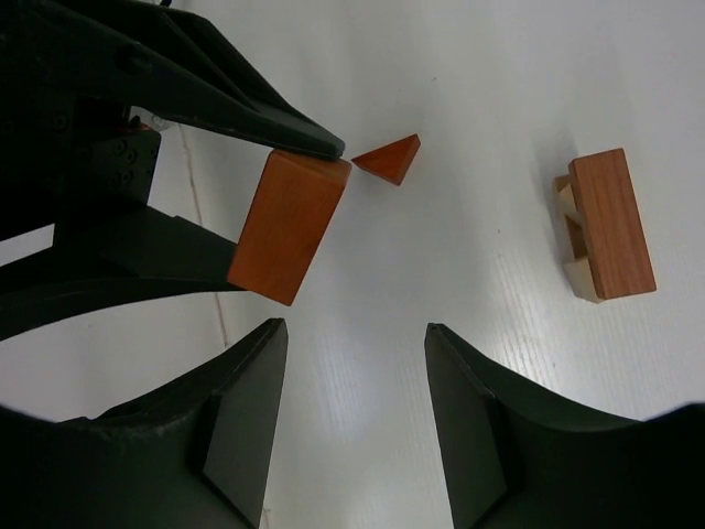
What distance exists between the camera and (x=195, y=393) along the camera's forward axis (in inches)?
3.29

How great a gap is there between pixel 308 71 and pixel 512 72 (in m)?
0.181

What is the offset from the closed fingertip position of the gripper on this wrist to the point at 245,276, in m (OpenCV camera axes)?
(-0.045, -0.019, 0.030)

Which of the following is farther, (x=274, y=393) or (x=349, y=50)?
(x=349, y=50)

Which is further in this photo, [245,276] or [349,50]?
[349,50]

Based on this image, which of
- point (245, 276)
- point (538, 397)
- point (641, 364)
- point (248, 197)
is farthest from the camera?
point (248, 197)

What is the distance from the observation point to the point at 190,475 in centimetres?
6.7

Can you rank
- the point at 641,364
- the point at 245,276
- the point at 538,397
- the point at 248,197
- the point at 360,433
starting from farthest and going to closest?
the point at 248,197 → the point at 360,433 → the point at 641,364 → the point at 245,276 → the point at 538,397

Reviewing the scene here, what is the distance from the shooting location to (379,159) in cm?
35.7

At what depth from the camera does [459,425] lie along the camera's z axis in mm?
101

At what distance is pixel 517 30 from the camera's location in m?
0.357

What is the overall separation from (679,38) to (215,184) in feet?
1.344

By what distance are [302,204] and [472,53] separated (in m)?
0.285

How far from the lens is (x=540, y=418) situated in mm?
68

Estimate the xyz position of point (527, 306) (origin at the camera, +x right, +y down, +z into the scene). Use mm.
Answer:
(137, 30, 356)

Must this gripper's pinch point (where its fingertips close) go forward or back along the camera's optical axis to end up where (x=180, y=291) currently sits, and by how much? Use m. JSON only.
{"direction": "forward", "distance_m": 0.029}

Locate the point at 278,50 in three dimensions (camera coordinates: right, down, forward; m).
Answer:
(-0.078, -0.209, 0.410)

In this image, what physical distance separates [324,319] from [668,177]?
30.2 cm

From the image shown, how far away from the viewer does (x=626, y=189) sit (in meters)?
0.259

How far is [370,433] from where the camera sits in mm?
387

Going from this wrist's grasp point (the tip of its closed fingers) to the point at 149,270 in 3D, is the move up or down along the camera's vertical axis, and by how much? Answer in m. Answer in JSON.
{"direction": "up", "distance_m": 0.021}

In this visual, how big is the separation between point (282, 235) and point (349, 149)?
24.5cm

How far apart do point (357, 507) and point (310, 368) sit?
0.132 meters

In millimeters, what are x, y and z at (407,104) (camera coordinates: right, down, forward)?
(41, -146, 380)

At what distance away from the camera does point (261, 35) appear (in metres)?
0.414

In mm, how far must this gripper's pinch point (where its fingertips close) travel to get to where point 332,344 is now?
253
